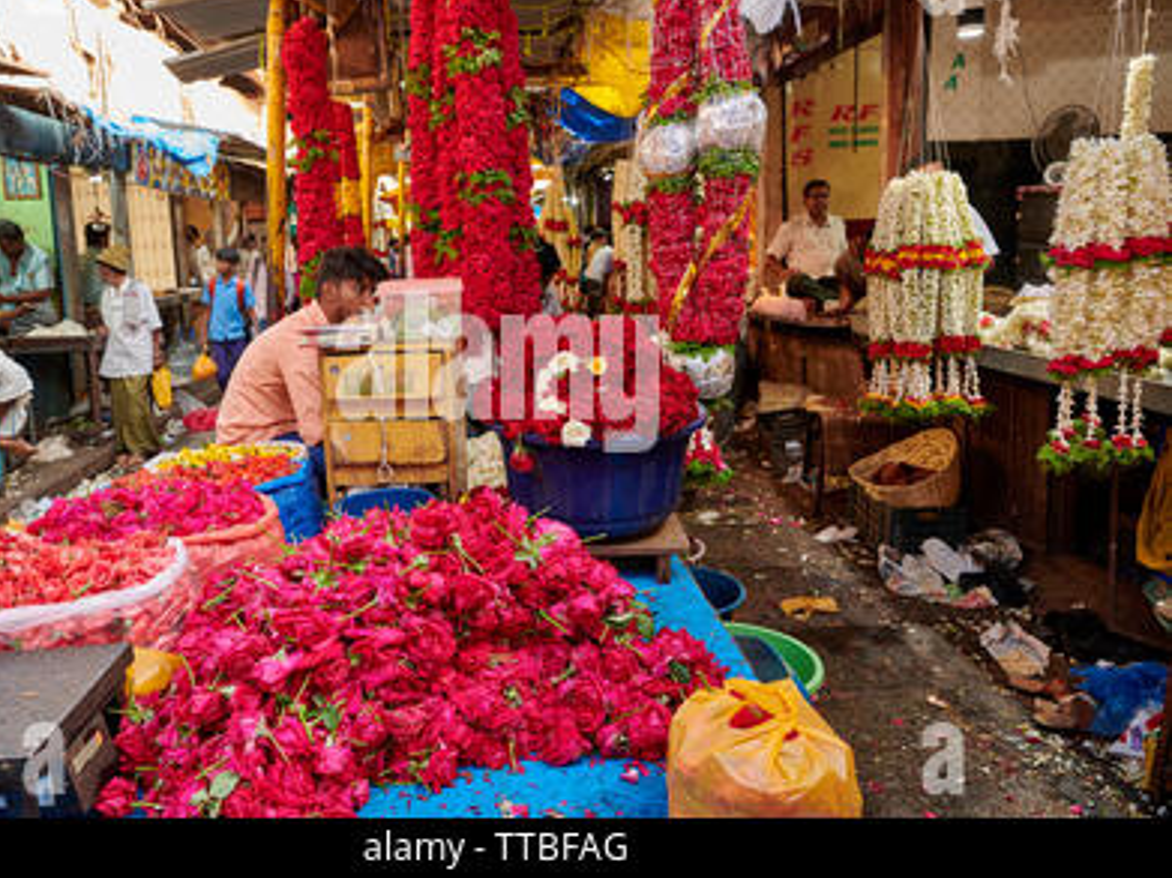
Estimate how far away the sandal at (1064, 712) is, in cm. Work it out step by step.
Edge pixels: (1032, 712), (1095, 712)
Actual span ≈ 27.0 cm
Span in the image = 1095 - 1032 = 63 px
Focal length ≈ 860 px
Depth = focal length · actual span / span in the image = 860 · 27.0 / 63 = 368.6 cm
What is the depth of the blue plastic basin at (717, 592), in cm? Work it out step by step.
Edge pixels: (689, 567), (733, 614)
Actual span ≈ 30.6 cm
Span in the image = √((733 - 689)² + (614 - 567)²) = 64 px
Depth = focal length · actual span / span in the image = 860 · 30.6 / 64 = 411.2 cm
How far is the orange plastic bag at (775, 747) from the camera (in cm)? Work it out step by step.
Edge pixels: (666, 754), (854, 754)
Actual span ≈ 33.1 cm
Span in the image = 854 - 666 = 188 px
Depth = focal length · actual span / span in the image = 860 · 33.1 / 188 = 151.4 cm
